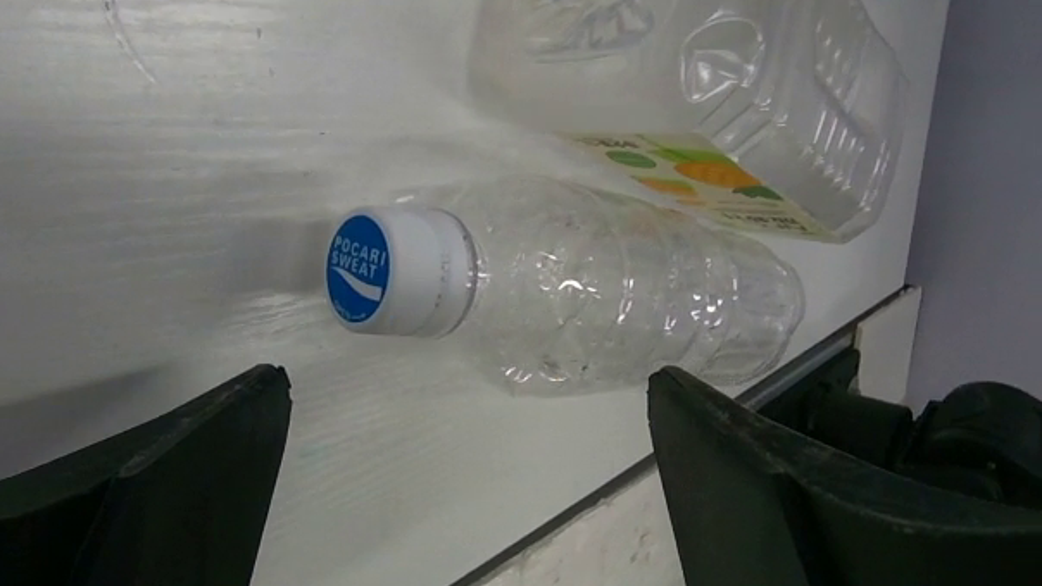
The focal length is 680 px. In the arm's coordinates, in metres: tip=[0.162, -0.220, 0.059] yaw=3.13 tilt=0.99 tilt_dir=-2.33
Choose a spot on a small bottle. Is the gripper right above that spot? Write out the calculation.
Small bottle: pixel (571, 286)
Spot straight below the gripper: (334, 333)
Gap right in the picture ≈ 0.049 m
Gap up in the picture ≈ 0.012 m
Picture right, in the arm's axes = (cos(yaw), sin(yaw)) = (cos(3.13), sin(3.13)) = (-1.000, 0.012)
Picture up, in the arm's axes = (-sin(yaw), cos(yaw)) = (-0.012, -1.000)
Move = gap right * picture right + gap up * picture up = 0.049 * (-1.000, 0.012) + 0.012 * (-0.012, -1.000) = (-0.049, -0.011) m
New position = tip + move = (0.162, -0.220) + (-0.049, -0.011) = (0.113, -0.231) m
Distance to move = sqrt((-0.049)^2 + (-0.011)^2) = 0.050 m
Lined up (within 0.02 m)? 0.050 >= 0.02, so no
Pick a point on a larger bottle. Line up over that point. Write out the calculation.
Larger bottle: pixel (675, 26)
Spot straight below the gripper: (334, 333)
Gap right in the picture ≈ 0.057 m
Gap up in the picture ≈ 0.079 m
Picture right, in the arm's axes = (cos(yaw), sin(yaw)) = (cos(3.13), sin(3.13)) = (-1.000, 0.012)
Picture up, in the arm's axes = (-sin(yaw), cos(yaw)) = (-0.012, -1.000)
Move = gap right * picture right + gap up * picture up = 0.057 * (-1.000, 0.012) + 0.079 * (-0.012, -1.000) = (-0.058, -0.078) m
New position = tip + move = (0.162, -0.220) + (-0.058, -0.078) = (0.104, -0.298) m
Distance to move = sqrt((-0.058)^2 + (-0.078)^2) = 0.097 m
Lined up before moving (within 0.02 m)? 0.097 >= 0.02, so no
